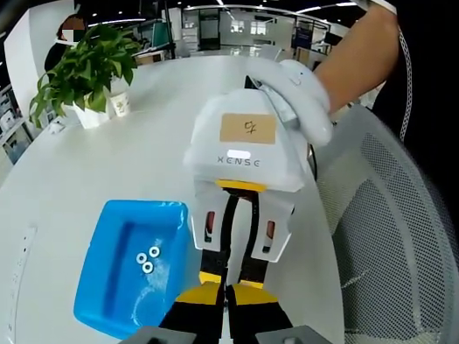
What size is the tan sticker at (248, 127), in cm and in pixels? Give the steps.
Actual size: about 2.5 cm
Endpoints: (221, 126), (276, 129)
Size in the image = sqrt((276 - 221)^2 + (129 - 126)^2) = 55 px
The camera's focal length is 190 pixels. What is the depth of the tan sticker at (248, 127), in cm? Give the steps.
Depth = focal length * actual size / size in the image = 190 * 2.5 / 55 = 8.6 cm
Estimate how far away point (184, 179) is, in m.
0.314
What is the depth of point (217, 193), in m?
0.149
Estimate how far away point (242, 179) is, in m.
0.086
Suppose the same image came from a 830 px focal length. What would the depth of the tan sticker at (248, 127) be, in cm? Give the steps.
Depth = focal length * actual size / size in the image = 830 * 2.5 / 55 = 37.7 cm
